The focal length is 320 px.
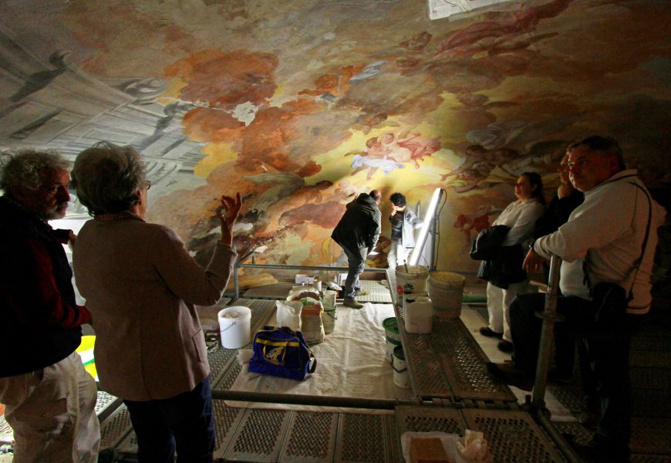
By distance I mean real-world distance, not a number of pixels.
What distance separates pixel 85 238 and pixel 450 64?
3.50m

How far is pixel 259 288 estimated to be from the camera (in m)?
6.64

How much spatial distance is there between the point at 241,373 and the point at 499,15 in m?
4.15

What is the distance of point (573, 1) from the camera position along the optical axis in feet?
8.41

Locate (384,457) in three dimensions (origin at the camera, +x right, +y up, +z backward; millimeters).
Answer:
(368, -1699, -2418)

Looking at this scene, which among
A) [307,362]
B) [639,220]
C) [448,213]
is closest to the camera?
[639,220]

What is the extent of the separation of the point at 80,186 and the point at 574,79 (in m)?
4.66

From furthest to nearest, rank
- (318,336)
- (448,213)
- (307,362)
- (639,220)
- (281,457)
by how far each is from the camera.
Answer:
(448,213)
(318,336)
(307,362)
(281,457)
(639,220)

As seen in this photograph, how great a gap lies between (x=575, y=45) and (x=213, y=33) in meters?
3.31

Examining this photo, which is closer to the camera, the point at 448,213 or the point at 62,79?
the point at 62,79

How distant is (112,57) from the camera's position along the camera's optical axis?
254 cm

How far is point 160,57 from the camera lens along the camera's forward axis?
107 inches

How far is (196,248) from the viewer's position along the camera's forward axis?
20.1 ft

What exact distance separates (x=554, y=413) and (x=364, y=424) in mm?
1628

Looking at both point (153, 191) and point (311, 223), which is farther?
point (311, 223)

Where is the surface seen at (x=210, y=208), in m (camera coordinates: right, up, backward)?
(-2.18, 0.40, -5.63)

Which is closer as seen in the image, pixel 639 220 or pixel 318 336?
pixel 639 220

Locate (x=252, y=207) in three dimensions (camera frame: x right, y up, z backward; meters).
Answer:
(-1.59, 0.47, -6.17)

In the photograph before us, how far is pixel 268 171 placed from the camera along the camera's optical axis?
538cm

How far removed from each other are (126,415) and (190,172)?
313 centimetres

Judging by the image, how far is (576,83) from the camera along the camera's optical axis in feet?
12.2

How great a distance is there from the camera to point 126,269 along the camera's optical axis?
4.17 ft

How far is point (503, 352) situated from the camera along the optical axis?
3693 mm
